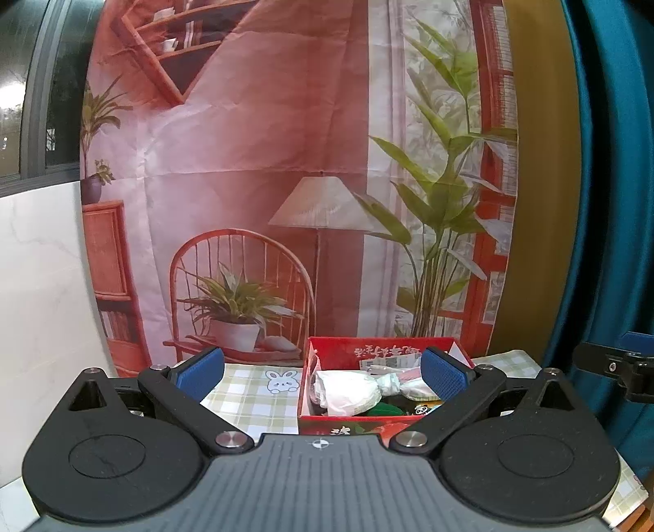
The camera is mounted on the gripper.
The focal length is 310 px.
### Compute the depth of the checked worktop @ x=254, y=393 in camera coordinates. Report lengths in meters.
0.610 m

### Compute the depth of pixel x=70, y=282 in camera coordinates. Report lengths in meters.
0.802 m

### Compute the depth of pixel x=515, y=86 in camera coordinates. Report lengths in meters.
0.549 m

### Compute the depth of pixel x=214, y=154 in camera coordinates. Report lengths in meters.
0.664 m

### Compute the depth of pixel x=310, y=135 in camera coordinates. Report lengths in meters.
0.637 m

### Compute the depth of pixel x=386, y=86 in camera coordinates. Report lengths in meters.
0.589 m

